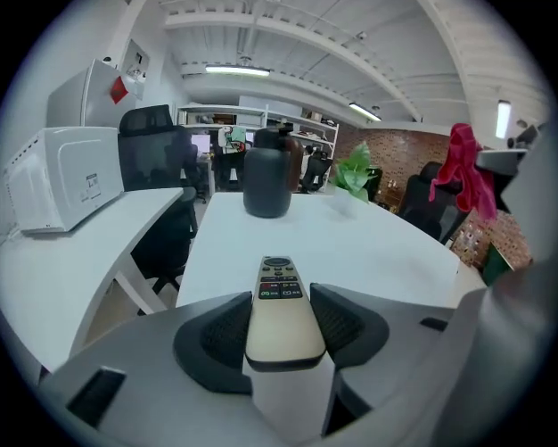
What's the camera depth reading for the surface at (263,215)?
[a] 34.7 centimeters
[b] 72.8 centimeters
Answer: a
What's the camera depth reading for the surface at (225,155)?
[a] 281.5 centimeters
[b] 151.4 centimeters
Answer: b
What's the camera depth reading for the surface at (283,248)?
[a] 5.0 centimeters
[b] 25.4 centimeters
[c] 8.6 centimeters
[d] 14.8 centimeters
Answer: b
